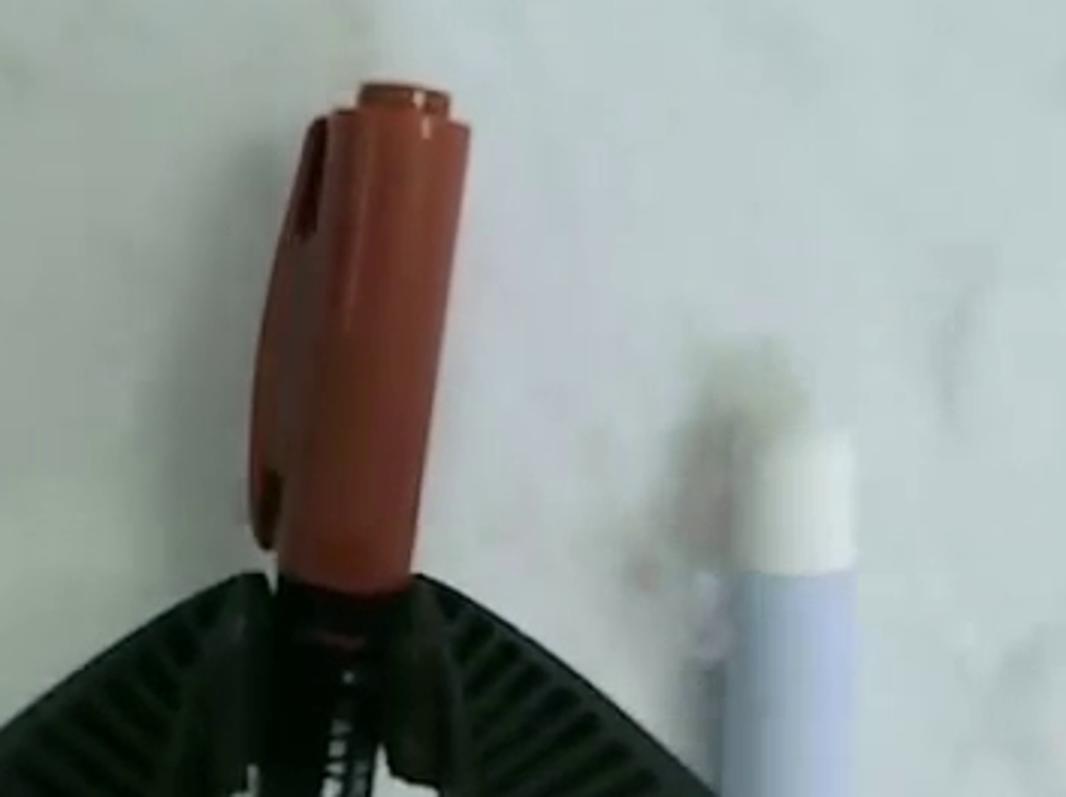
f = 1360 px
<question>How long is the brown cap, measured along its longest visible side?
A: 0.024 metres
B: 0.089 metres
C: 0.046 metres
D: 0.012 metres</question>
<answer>C: 0.046 metres</answer>
